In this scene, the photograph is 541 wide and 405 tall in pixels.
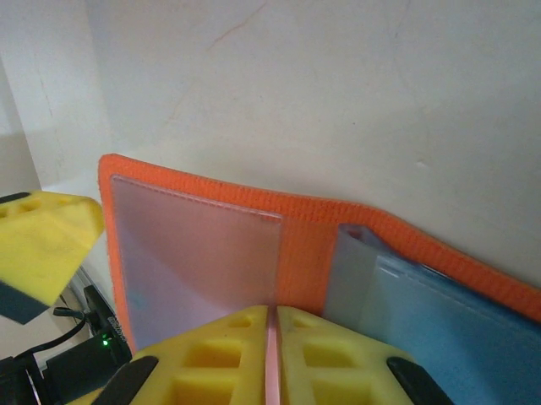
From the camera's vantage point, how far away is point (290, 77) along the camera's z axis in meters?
0.08

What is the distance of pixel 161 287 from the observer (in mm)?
108

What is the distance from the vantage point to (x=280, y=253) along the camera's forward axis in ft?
0.28

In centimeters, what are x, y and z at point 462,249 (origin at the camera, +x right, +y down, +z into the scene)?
(3.7, 0.9, 6.2)

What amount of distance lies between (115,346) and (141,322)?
249 mm

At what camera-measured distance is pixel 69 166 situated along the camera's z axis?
0.989 feet

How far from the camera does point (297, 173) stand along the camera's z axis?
0.09 meters

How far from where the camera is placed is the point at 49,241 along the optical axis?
152 millimetres

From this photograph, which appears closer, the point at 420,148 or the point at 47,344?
the point at 420,148

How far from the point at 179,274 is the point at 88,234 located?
8.2 centimetres

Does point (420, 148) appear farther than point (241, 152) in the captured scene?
No

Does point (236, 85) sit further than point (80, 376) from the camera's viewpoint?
No

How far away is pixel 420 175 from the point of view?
64mm

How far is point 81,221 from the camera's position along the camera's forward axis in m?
0.15

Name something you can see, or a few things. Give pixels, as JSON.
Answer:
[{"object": "thin card", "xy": [271, 371]}, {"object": "clear pocket", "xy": [194, 254]}]

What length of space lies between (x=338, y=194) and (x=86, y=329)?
42.0 centimetres

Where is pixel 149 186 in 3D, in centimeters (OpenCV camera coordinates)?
(-3.4, -0.5, 9.4)

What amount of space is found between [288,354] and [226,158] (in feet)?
0.22
